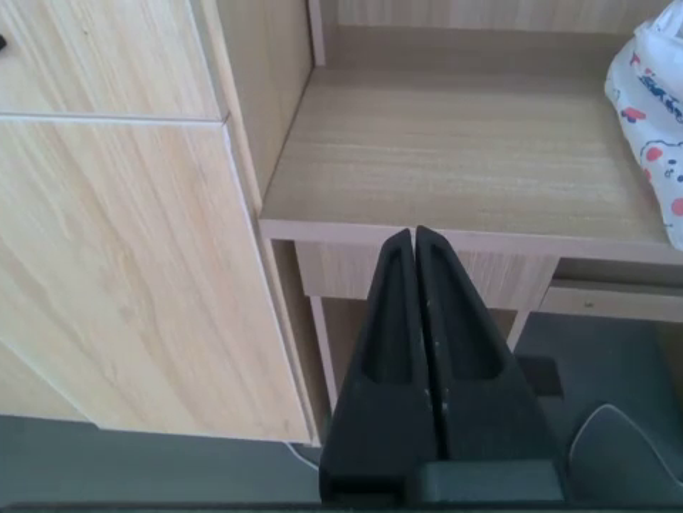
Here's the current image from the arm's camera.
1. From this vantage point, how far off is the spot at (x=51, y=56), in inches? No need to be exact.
15
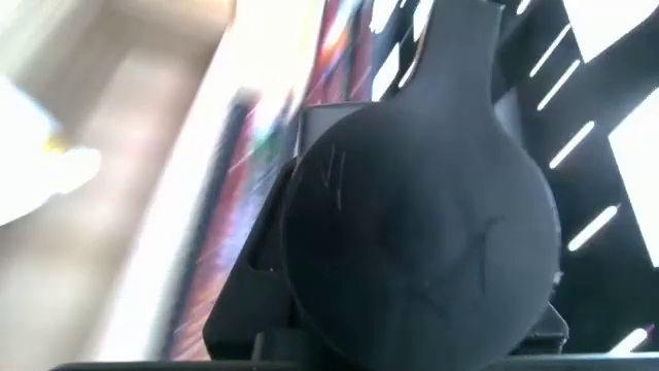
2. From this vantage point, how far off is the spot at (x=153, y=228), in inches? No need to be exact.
19
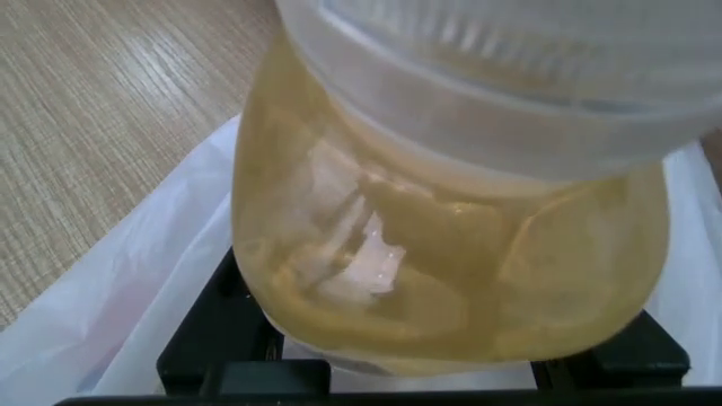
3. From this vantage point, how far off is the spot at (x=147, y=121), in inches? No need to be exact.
7
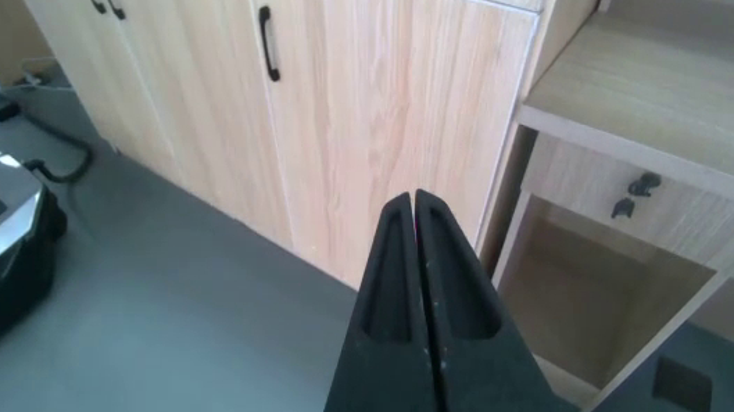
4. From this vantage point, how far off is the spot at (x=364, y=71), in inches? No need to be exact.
26
